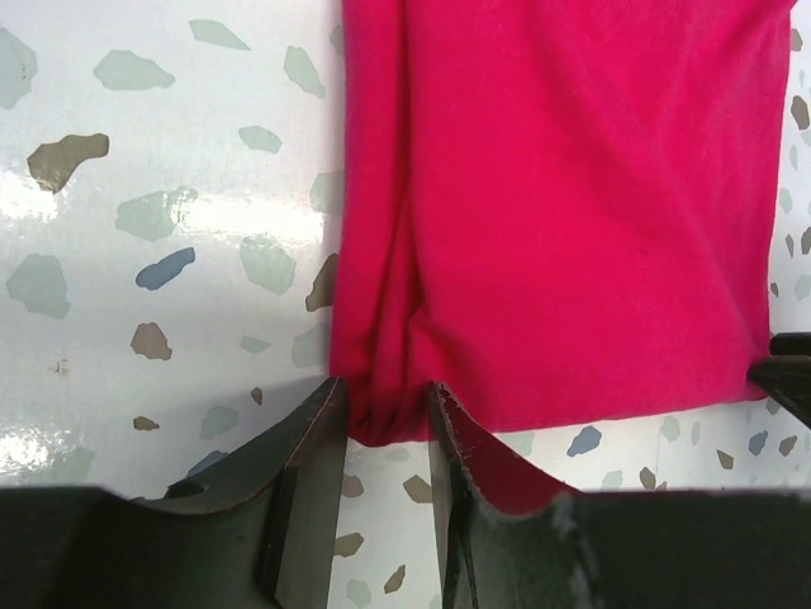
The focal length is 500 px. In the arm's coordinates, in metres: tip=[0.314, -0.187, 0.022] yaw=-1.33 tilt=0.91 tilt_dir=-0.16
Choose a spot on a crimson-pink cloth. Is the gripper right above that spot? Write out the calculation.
Crimson-pink cloth: at (561, 164)
Going straight down, the gripper lands at: (382, 388)
Offset right in the picture: about 0.067 m
Offset up in the picture: about 0.075 m
Picture right, in the arm's axes = (cos(yaw), sin(yaw)) = (cos(-1.33), sin(-1.33)) = (0.238, -0.971)
Picture up, in the arm's axes = (-sin(yaw), cos(yaw)) = (0.971, 0.238)
Move = offset right * picture right + offset up * picture up = 0.067 * (0.238, -0.971) + 0.075 * (0.971, 0.238) = (0.089, -0.047) m
Target = tip + move = (0.314, -0.187) + (0.089, -0.047) = (0.403, -0.234) m
Distance to move = sqrt(0.089^2 + (-0.047)^2) = 0.101 m
Lined up (within 0.02 m)? 0.101 >= 0.02, so no
